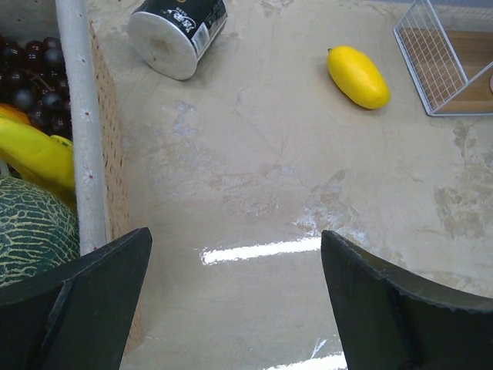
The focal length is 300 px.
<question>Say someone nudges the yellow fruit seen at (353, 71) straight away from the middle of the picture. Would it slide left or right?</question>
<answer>right</answer>
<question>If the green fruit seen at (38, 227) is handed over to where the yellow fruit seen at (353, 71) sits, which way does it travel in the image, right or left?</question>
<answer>right</answer>
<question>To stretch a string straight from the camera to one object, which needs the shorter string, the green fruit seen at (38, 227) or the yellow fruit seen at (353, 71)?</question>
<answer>the green fruit</answer>
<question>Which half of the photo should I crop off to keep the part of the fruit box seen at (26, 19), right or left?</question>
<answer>right</answer>
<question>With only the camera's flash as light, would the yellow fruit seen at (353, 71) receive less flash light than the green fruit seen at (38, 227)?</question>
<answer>yes</answer>
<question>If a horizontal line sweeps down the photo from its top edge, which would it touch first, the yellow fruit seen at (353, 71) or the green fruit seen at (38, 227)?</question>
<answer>the yellow fruit</answer>
